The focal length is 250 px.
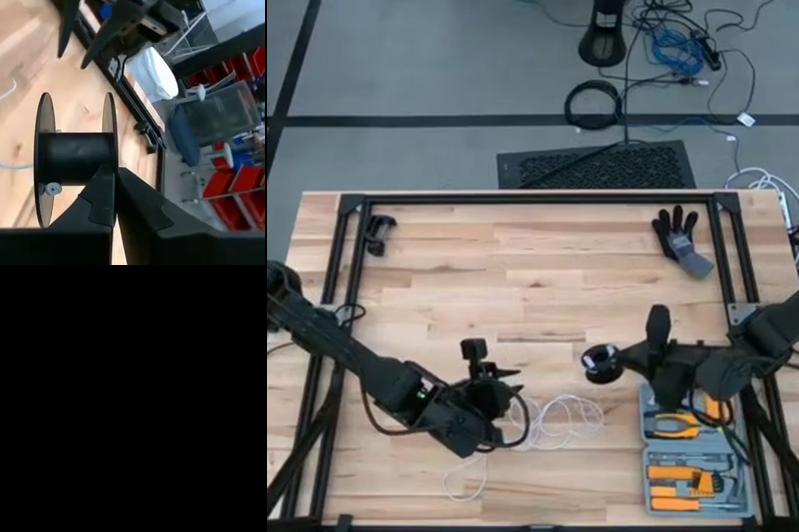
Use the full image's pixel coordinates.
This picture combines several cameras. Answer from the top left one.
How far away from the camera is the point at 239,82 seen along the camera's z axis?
2364 millimetres

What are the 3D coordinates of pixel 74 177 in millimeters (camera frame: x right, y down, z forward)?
(-28, 21, 115)

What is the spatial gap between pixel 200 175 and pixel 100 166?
357.9cm

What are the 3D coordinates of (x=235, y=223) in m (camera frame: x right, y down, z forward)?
(1.257, 1.131, 3.319)

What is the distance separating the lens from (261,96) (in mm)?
4347

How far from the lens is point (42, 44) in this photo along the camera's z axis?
481 millimetres

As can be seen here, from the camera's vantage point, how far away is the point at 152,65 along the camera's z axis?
68.75 inches

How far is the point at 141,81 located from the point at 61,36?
1.59m

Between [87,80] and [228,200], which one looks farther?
[228,200]

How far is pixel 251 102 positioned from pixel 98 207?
2570mm

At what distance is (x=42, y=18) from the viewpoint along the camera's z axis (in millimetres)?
511

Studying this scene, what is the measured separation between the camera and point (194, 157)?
2.23 metres

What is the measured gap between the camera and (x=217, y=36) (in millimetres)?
4609

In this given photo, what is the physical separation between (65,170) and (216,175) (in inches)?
131.94

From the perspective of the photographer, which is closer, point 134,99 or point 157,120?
point 134,99

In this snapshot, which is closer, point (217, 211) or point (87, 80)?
point (87, 80)

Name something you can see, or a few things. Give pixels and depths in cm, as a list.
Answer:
- hub [76,159]: 11.4 cm

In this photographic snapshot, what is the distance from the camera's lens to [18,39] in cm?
42.5
